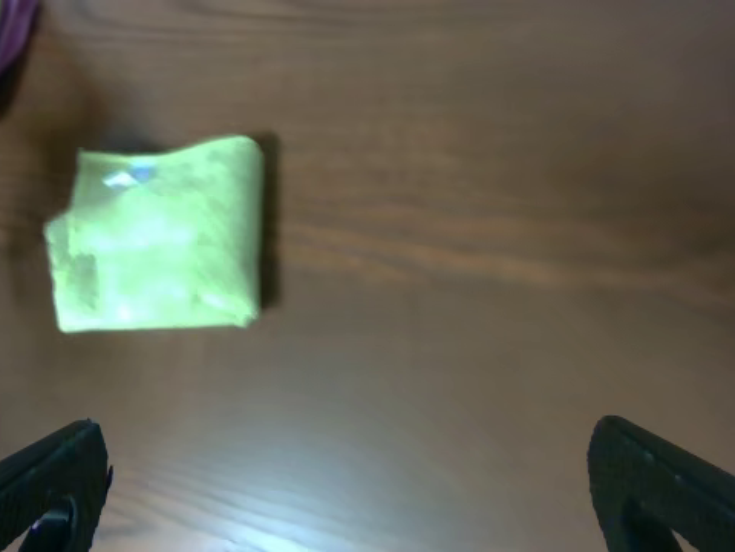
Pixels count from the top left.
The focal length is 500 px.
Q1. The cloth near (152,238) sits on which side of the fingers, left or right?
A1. Left, judging by the image.

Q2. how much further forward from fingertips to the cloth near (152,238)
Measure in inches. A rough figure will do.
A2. The cloth near (152,238): 9in.

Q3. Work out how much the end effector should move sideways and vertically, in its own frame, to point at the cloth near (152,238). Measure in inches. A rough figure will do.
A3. It's 5in left and 2in down.

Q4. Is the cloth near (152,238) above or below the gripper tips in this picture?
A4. In the picture, the cloth near (152,238) is above the gripper tips.

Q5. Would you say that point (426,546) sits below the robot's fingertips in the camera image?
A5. Yes.

